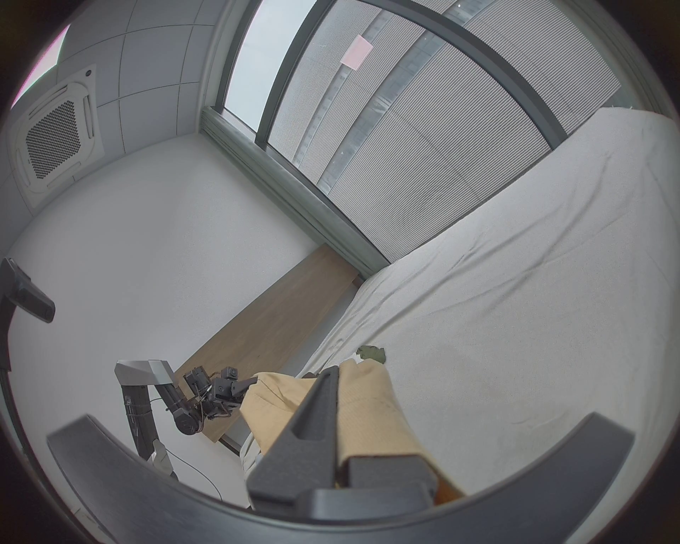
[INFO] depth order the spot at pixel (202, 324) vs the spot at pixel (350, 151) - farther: the spot at pixel (350, 151)
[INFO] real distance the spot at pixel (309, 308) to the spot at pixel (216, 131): 6.3 feet
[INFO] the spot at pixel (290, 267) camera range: 4.5 feet
